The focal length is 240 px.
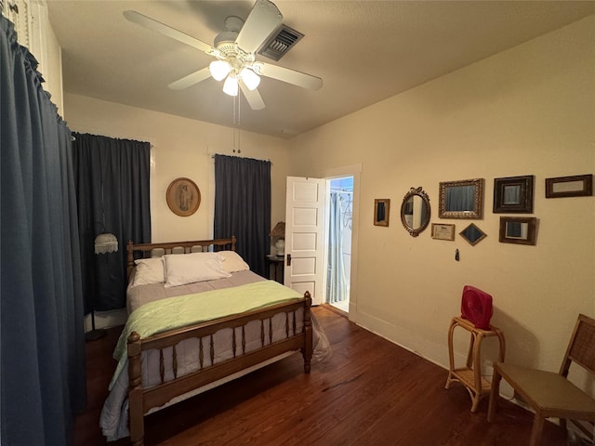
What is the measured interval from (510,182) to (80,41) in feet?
11.8

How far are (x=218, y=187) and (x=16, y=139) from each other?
283 centimetres

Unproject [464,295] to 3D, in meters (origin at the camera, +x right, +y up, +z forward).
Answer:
(1.39, -0.60, 1.99)

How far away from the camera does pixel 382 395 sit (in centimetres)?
198

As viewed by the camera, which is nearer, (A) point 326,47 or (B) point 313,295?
(A) point 326,47

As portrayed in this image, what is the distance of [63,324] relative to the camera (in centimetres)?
137

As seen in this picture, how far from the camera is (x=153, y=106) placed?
3.08 m

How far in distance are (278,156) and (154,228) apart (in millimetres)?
2309

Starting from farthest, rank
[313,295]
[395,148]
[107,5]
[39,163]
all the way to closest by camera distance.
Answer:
[313,295] > [395,148] > [107,5] > [39,163]

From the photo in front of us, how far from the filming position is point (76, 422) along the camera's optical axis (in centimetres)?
167

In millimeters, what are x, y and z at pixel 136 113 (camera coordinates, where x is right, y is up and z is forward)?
(-2107, 1427, 3119)

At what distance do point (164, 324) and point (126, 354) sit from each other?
24 cm

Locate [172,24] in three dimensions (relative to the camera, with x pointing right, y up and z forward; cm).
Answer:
(-90, 142, 171)

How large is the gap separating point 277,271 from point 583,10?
13.4ft

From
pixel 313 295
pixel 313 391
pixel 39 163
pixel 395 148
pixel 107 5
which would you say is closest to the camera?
pixel 39 163

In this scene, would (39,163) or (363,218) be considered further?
(363,218)

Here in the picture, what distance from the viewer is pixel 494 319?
6.64 ft

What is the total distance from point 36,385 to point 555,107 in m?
3.25

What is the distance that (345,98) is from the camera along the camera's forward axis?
2.78 m

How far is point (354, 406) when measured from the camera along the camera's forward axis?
1856mm

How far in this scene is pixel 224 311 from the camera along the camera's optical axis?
188 centimetres

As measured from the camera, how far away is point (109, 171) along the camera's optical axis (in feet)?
9.60

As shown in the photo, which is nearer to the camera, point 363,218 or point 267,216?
point 363,218
